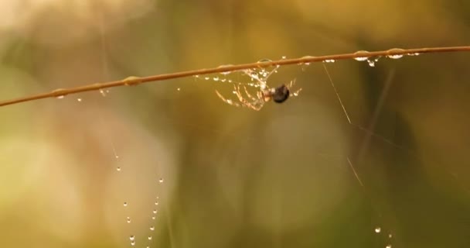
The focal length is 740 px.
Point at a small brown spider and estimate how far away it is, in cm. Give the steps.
Pixel: (260, 95)
Edge pixels: (222, 100), (301, 89)
Size in pixels = √((301 − 222)² + (100 − 89)²) = 80 px
Real size ≈ 1.2 cm
Depth = focal length × real size ÷ size in pixels = 740 × 1.2 ÷ 80 = 11.1 cm
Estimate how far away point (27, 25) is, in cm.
12.4
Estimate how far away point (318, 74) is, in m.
0.117
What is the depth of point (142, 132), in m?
0.120
